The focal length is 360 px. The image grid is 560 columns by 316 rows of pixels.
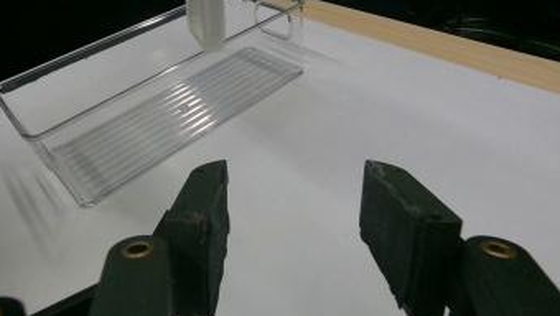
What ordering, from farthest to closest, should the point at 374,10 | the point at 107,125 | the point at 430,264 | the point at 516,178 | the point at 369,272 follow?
1. the point at 374,10
2. the point at 107,125
3. the point at 516,178
4. the point at 369,272
5. the point at 430,264

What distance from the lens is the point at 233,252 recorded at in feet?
0.747

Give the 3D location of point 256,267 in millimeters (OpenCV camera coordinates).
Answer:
(-15, 68, 219)

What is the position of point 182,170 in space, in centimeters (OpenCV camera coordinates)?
(-7.9, 1.0, 28.6)

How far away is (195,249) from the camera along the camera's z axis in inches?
2.73

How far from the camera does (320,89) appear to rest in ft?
1.155

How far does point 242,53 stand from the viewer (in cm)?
41.5

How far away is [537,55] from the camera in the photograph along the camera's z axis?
149.8cm

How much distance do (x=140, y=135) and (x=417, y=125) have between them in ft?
0.793

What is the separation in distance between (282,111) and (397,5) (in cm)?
141.9

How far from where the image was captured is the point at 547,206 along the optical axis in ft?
0.776

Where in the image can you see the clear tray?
(163, 111)

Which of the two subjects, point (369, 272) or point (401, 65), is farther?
point (401, 65)

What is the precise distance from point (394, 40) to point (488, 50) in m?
0.104

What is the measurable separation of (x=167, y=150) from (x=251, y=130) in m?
0.074

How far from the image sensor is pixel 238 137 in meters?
0.310

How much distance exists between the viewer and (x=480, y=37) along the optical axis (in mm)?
1624

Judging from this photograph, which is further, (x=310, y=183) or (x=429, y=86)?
(x=429, y=86)
